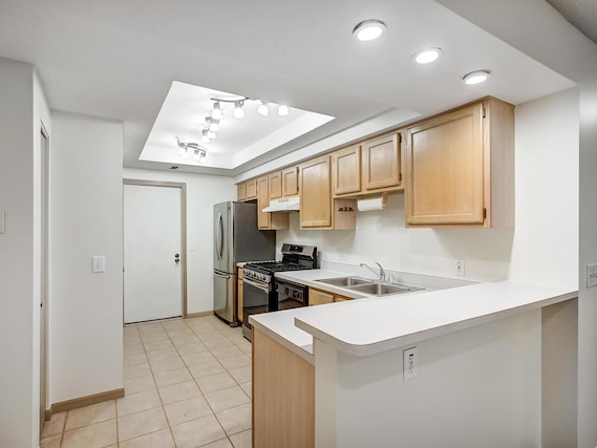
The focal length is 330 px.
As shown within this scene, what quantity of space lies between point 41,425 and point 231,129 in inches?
115

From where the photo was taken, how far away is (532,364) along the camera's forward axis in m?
1.83

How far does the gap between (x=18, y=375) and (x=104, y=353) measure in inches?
37.5

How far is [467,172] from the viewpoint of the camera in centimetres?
203

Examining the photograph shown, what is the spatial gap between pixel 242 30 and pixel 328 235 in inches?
108

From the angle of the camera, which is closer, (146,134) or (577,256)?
(577,256)

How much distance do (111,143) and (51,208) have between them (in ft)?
2.14

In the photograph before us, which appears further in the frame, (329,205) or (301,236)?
(301,236)

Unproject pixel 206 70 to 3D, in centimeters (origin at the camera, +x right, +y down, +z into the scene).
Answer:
(-52, -86, 182)

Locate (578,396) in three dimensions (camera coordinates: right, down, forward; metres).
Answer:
(1.49, 0.91, 1.75)

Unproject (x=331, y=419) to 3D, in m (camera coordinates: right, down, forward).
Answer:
(0.11, 0.66, 1.10)

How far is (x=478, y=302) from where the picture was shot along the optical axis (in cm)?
157

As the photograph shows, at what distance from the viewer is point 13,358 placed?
64.3 inches

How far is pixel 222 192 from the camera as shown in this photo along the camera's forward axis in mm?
5271

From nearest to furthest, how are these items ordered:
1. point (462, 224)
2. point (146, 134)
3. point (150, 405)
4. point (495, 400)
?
point (495, 400) < point (462, 224) < point (150, 405) < point (146, 134)

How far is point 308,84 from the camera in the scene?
6.81 ft

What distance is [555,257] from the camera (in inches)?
73.2

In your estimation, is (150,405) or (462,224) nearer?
(462,224)

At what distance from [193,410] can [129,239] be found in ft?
9.69

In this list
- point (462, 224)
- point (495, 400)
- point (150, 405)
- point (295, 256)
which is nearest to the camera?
point (495, 400)

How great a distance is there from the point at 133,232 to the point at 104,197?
229 cm

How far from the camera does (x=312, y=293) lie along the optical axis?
293 centimetres

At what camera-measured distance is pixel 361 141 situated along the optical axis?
290cm
